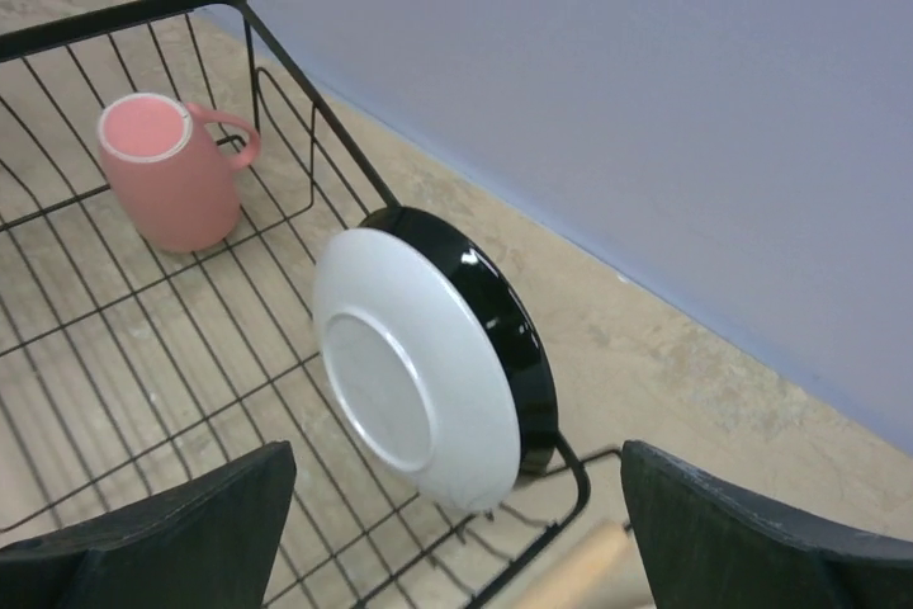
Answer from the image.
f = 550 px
### To shove the pink mug toward the middle of the image, which side of it do you press on, left or right?
Options: right | left
left

### If the dish rack located at (121, 362) were pushed a little toward the right edge of the frame, would it get farther from the centre?
Options: yes | no
no

